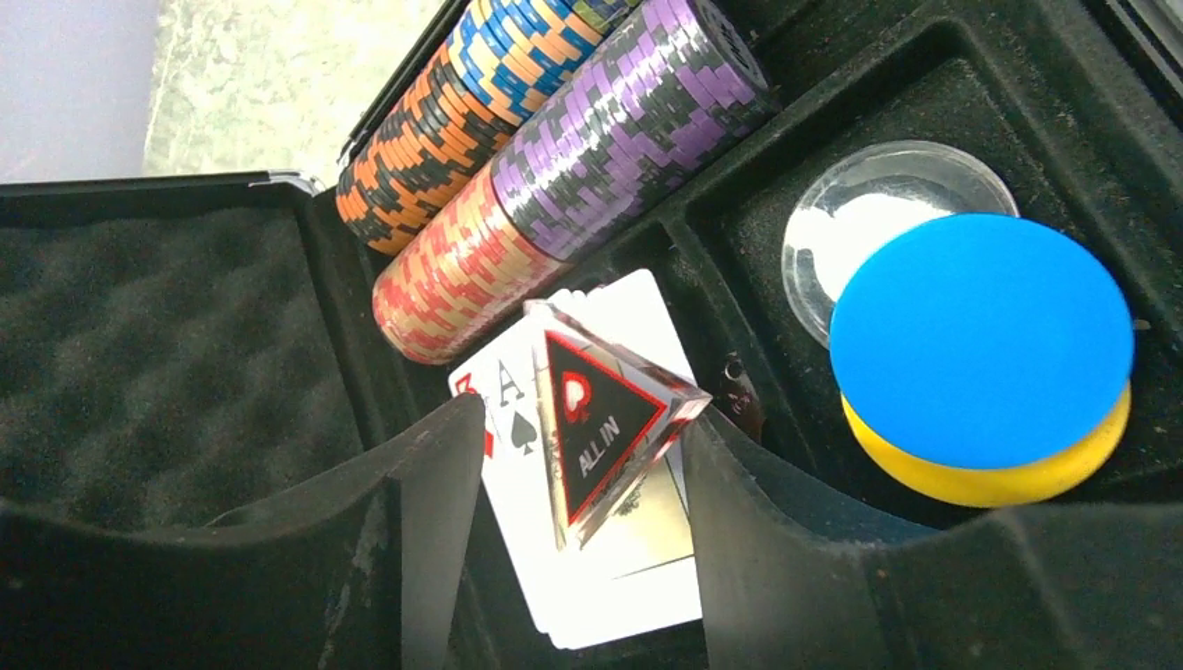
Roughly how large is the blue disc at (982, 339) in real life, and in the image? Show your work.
Real span ≈ 4.8 cm
Endpoints: (982, 214), (982, 468)
Span in the image = 468 - 214 = 254 px
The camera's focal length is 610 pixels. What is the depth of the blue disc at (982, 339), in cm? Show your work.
Depth = focal length · real span / span in the image = 610 · 4.8 / 254 = 11.5 cm
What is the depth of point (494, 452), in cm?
19.3
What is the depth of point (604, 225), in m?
0.16
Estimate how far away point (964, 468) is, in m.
0.12
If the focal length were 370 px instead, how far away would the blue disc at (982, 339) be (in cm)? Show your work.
Depth = focal length · real span / span in the image = 370 · 4.8 / 254 = 7.0 cm
